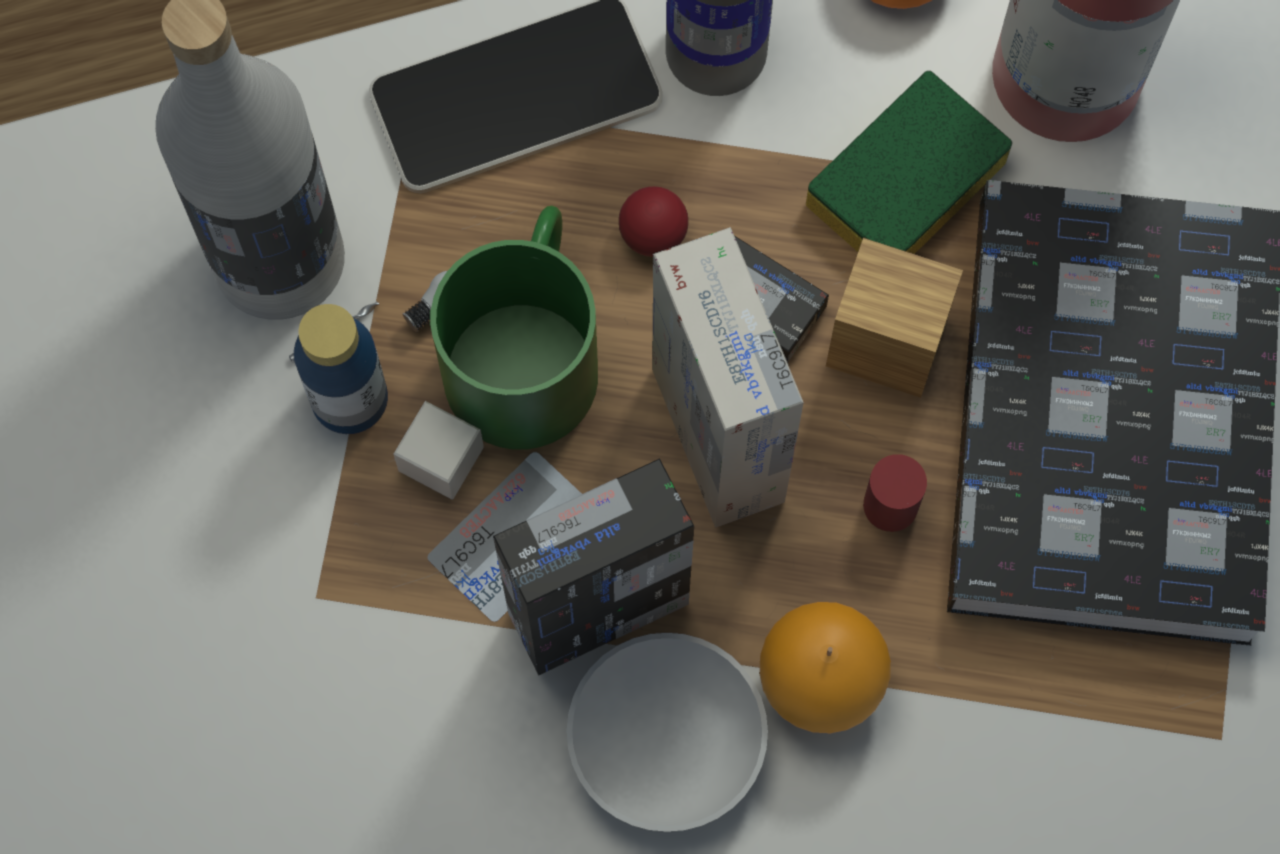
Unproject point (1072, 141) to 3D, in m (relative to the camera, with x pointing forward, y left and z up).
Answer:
(1.537, -0.251, 0.165)

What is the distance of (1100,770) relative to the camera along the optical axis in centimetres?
142.6

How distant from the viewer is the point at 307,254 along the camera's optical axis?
1.437 m

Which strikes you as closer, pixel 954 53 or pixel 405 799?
pixel 405 799

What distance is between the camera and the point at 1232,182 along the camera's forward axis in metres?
1.530

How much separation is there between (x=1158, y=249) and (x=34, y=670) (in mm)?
662

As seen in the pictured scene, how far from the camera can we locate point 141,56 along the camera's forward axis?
2.557m

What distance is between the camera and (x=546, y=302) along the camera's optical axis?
4.888 ft

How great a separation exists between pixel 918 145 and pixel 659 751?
374mm

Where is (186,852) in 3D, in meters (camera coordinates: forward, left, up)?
(1.412, 0.242, -0.227)

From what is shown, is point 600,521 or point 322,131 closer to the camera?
point 600,521

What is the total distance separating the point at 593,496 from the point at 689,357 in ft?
0.287

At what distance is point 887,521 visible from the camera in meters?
1.448

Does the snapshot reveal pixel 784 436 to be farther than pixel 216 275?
No

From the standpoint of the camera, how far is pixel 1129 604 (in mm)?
1418

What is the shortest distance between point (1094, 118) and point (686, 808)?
456 mm

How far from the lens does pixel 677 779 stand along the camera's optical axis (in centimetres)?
142.0

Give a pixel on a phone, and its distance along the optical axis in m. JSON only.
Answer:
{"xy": [515, 94], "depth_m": 1.538}
